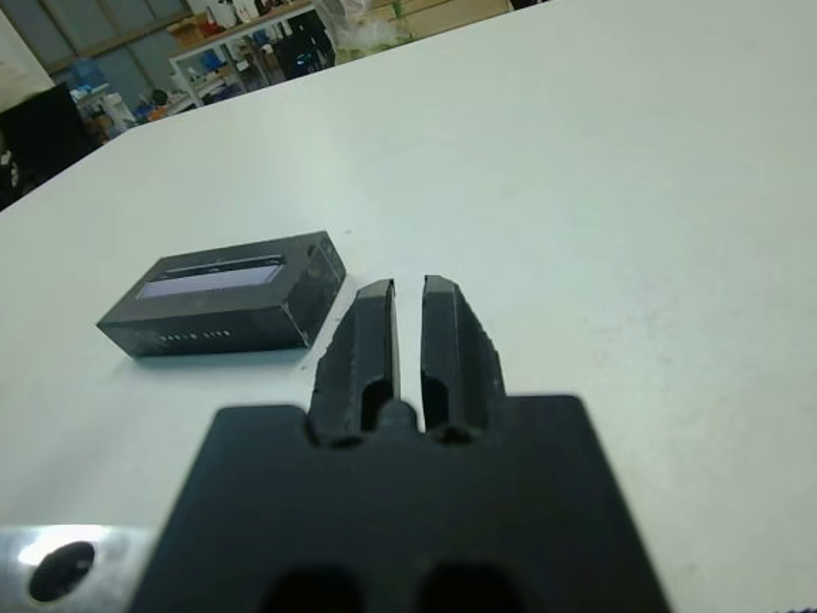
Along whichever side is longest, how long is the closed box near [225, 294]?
0.122 meters
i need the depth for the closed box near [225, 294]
0.192 meters
